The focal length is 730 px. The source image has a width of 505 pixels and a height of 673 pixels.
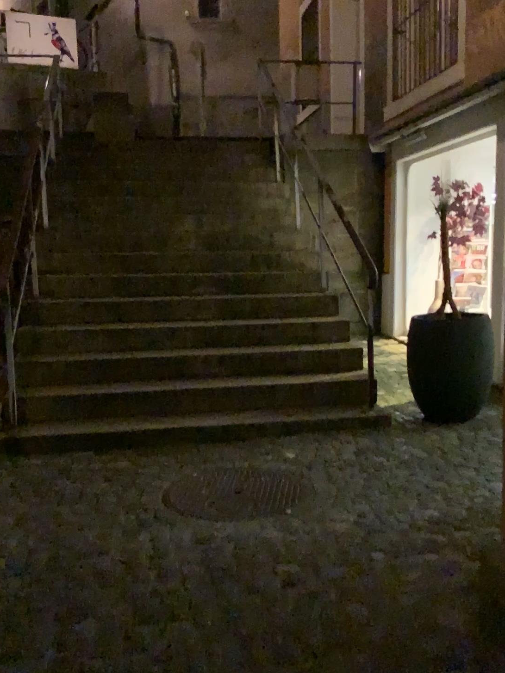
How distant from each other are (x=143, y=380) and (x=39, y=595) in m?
2.41

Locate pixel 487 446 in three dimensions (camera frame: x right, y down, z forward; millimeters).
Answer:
(1306, 611, 4052)

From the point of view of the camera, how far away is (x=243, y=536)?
3.04 m

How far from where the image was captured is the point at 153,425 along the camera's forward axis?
449 centimetres

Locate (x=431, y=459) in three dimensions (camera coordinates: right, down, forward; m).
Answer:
(0.96, 0.66, 3.89)

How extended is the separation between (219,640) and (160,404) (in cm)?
253

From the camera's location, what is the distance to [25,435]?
14.1 ft

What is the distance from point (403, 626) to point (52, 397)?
118 inches

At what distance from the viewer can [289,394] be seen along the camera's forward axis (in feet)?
15.8

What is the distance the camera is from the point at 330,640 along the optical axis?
224 centimetres

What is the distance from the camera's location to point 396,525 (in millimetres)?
3071

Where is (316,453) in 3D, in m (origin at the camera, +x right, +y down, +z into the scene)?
(0.36, 0.66, 4.12)

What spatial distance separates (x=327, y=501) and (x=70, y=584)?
127 centimetres

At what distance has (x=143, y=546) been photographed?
2949 millimetres

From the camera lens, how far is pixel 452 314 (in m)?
4.67

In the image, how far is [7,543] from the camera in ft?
9.79
